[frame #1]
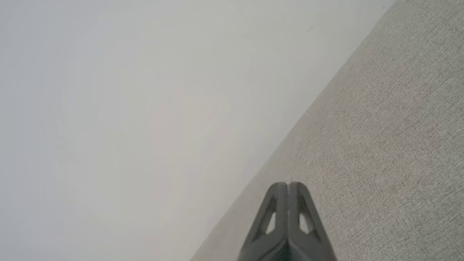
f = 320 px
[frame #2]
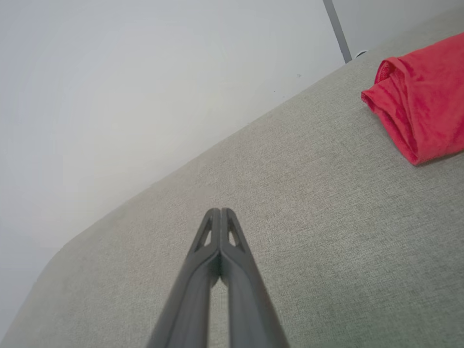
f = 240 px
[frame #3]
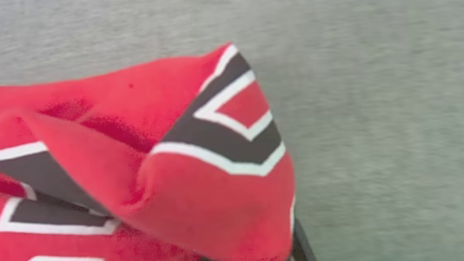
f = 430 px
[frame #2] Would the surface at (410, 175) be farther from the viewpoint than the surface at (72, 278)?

No

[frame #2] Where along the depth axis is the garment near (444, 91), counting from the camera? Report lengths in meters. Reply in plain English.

About 0.207 m.

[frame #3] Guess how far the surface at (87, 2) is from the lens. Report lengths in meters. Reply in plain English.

The camera is 0.191 m from the surface at (87, 2).

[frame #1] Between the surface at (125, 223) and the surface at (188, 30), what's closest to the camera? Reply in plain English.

The surface at (188, 30) is closer to the camera.

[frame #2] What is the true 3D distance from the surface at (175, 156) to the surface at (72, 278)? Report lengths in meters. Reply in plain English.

I'd say 0.387 m.

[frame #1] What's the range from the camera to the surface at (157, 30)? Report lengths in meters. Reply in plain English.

Approximately 0.609 m.

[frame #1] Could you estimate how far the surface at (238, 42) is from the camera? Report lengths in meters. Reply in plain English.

0.608 m.

